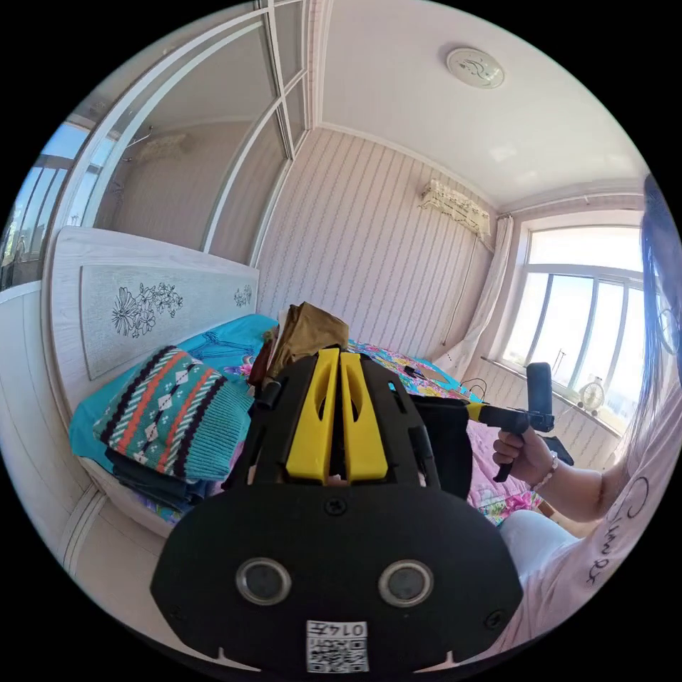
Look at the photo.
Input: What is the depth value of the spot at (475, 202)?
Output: 234.1 cm
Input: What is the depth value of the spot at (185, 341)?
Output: 115.2 cm
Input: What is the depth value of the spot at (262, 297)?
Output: 250.7 cm
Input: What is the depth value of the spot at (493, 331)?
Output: 242.0 cm
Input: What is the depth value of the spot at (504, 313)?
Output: 228.8 cm
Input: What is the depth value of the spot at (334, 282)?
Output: 252.1 cm
